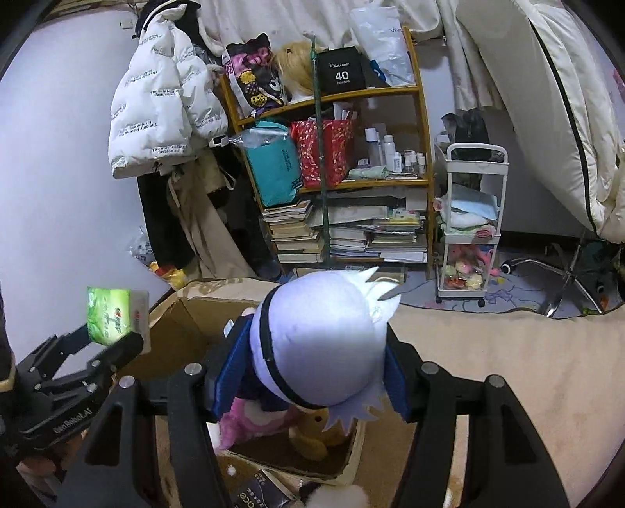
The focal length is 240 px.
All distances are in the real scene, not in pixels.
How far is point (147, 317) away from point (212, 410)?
0.468 feet

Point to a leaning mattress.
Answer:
(547, 98)

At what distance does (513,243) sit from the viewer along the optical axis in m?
0.904

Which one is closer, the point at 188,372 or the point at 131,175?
the point at 188,372

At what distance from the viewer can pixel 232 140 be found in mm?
755

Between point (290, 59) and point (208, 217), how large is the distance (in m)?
0.721

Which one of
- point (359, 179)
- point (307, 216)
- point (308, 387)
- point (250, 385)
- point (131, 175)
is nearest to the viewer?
point (308, 387)

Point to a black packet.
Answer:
[254, 492]

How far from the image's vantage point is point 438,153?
65.2 cm

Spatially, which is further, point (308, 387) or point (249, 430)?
point (249, 430)

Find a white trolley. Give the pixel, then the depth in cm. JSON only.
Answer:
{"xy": [471, 240], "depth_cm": 62.4}

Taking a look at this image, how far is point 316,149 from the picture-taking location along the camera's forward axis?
0.768m

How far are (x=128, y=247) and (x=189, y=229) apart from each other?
35.7 centimetres

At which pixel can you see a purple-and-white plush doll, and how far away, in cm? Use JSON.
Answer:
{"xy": [320, 344], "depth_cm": 9.1}

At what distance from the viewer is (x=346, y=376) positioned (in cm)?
9.1

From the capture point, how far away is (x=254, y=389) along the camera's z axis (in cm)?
11.4

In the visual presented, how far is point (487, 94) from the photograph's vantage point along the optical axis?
0.522m

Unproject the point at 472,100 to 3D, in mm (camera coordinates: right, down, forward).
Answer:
(594, -587, 591)

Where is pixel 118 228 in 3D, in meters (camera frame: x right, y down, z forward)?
(-0.914, -0.148, 0.868)

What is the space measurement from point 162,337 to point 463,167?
0.733 meters

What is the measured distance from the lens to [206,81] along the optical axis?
0.620 metres
